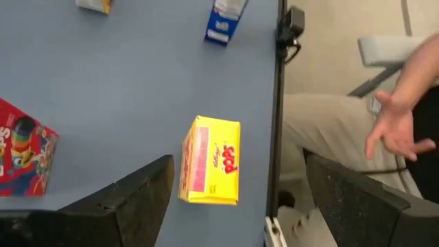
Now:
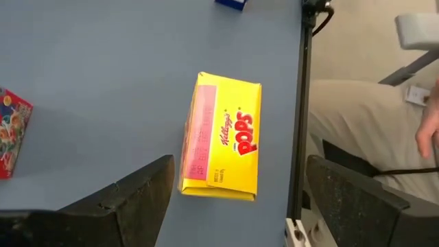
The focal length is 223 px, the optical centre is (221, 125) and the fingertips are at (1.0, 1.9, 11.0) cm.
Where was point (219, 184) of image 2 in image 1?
[212, 194]
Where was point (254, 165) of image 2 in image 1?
[236, 180]
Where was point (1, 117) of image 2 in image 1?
[40, 147]
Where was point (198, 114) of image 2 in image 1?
[197, 147]
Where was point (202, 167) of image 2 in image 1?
[201, 184]
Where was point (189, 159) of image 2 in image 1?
[192, 178]
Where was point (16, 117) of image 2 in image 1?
[48, 146]
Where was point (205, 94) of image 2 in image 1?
[201, 133]
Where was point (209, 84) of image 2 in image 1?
[204, 126]
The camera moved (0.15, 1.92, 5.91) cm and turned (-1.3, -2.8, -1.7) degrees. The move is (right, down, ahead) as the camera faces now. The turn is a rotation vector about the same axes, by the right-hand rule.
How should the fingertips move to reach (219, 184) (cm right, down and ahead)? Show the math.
In image 1: (212, 194)
Lens distortion: small
Without the rotation = (212, 194) rotated by (1.3, 2.8, 1.7) degrees = (221, 188)
Shift in y = 188 − 184 = 4 px, too small to triangulate
Depth ≈ 11.1 cm
Right of the camera = (x − centre x) × depth / focal length = (219 − 221) × 11.1 / 223 = -0.1 cm
Down from the camera = (y − centre y) × depth / focal length = (184 − 125) × 11.1 / 223 = 2.9 cm
Offset = (right, down, depth) − fingertips = (-0.1, 2.9, 11.1) − (1.0, 1.9, 11.0) = (-1.1, 1.0, 0.1) cm
Between the fingers? yes
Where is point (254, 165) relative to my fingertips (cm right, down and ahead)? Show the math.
In image 1: (236, 180)
Lens distortion: small, but the shift is too small to rely on once the turn is undone
Depth ≈ 11.7 cm
Right of the camera = (x − centre x) × depth / focal length = (254 − 221) × 11.7 / 223 = 1.7 cm
Down from the camera = (y − centre y) × depth / focal length = (165 − 125) × 11.7 / 223 = 2.1 cm
Offset = (right, down, depth) − fingertips = (1.7, 2.1, 11.7) − (1.0, 1.9, 11.0) = (0.7, 0.2, 0.7) cm
Between the fingers? maybe
